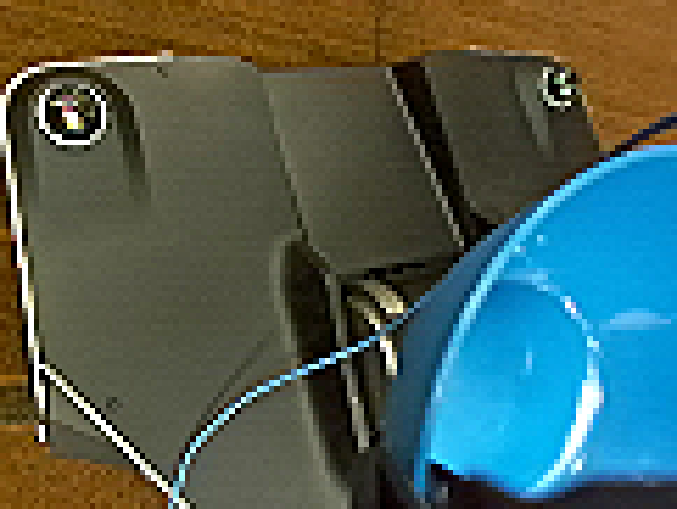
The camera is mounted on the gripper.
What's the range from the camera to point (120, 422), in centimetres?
Approximately 37.1 centimetres
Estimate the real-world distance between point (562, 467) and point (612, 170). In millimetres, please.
Approximately 107 millimetres
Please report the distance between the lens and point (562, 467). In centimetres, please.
Approximately 18.5 centimetres
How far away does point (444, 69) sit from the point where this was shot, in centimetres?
Approximately 58.0 centimetres
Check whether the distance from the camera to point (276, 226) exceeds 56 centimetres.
No
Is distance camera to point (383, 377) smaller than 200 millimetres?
No
